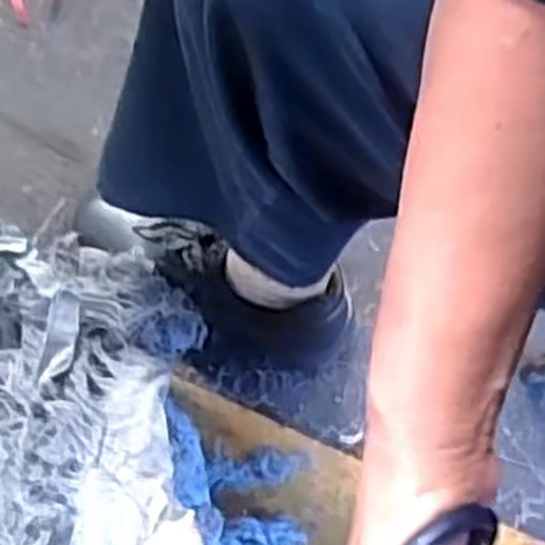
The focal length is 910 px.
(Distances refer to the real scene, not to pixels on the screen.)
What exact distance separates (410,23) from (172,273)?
1.358 feet

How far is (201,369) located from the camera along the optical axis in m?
0.800

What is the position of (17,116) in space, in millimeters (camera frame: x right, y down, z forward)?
(-246, -150, 876)

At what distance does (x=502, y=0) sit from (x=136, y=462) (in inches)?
15.01

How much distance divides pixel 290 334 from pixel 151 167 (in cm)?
21.6

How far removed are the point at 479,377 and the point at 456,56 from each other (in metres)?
0.114

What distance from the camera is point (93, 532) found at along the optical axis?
21.07 inches

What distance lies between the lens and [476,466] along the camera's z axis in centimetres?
33.9

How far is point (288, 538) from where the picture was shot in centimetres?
74.0

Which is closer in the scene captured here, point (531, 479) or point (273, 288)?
point (273, 288)

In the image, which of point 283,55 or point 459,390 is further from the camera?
point 283,55

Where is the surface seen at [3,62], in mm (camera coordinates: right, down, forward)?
(-264, -205, 893)

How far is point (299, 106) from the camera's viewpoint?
408 mm

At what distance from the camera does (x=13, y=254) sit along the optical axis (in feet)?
2.098

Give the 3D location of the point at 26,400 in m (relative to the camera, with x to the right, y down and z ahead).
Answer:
(-0.171, 0.089, 0.616)

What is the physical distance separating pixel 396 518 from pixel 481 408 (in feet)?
0.171

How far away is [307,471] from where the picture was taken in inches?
30.10

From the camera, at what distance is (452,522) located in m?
0.318

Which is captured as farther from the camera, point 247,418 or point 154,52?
point 247,418

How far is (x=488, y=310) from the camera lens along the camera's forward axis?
1.076ft

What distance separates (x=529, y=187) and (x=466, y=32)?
0.057 meters

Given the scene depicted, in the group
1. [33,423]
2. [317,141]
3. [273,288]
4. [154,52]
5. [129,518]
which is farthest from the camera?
[273,288]

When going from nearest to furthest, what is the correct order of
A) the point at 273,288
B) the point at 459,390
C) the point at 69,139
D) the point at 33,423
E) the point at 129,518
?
the point at 459,390 < the point at 129,518 < the point at 33,423 < the point at 273,288 < the point at 69,139
